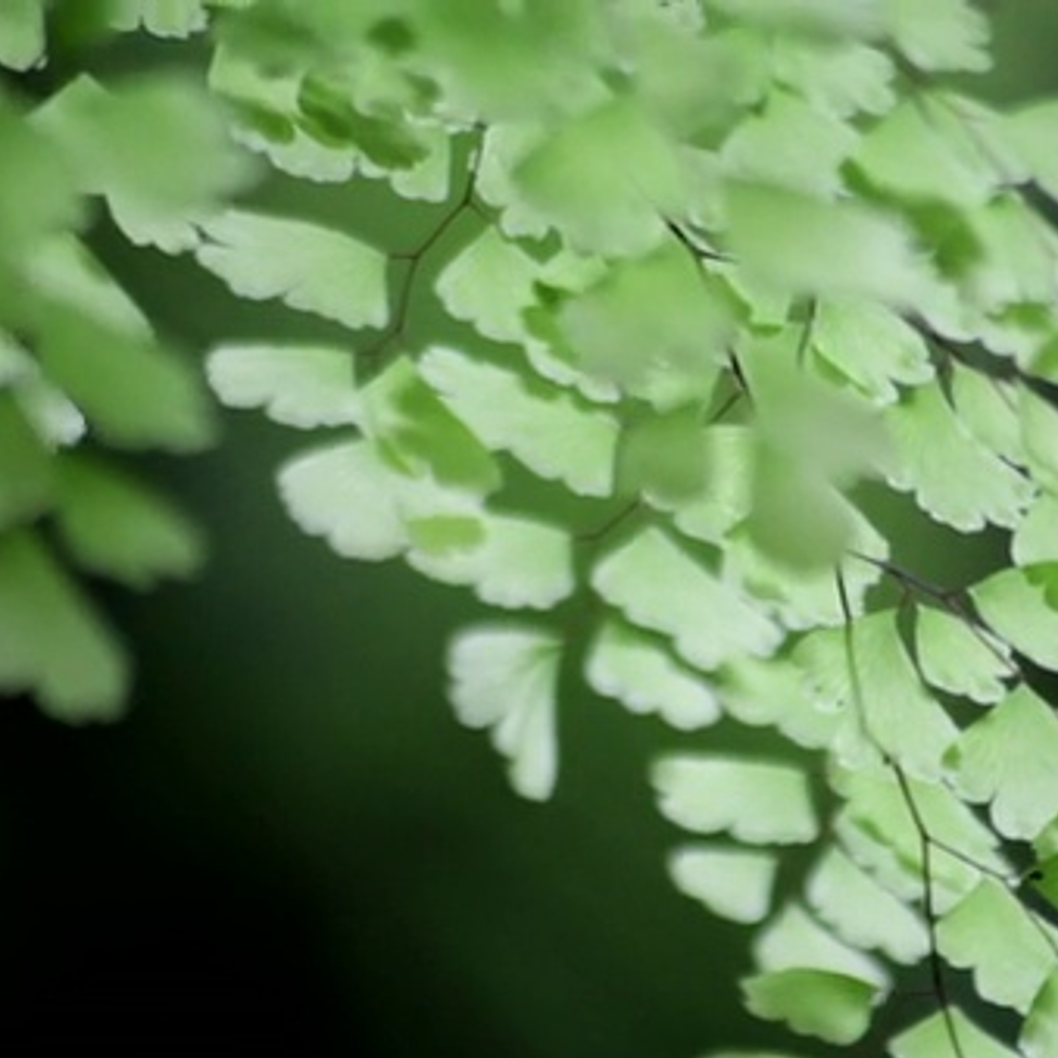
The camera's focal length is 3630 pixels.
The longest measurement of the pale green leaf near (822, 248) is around 0.016 m.
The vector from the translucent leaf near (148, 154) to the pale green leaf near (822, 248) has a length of 0.048 m.
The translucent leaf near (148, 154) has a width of 0.014 m.
